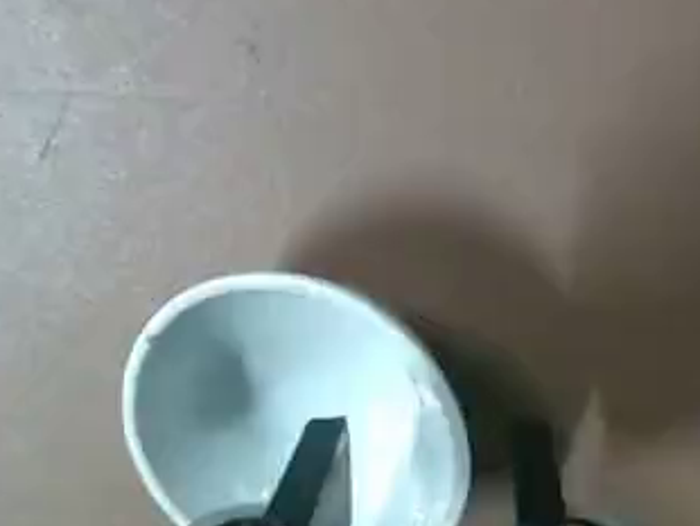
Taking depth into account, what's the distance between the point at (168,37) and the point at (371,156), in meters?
0.045 m
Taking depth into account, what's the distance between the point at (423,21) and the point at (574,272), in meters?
0.053 m
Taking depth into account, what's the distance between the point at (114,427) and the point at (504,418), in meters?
0.090 m
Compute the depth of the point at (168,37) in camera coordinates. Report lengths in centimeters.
16.7 cm
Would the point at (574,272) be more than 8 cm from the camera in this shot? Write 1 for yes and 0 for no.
1
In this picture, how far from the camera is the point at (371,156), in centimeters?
16.2 cm
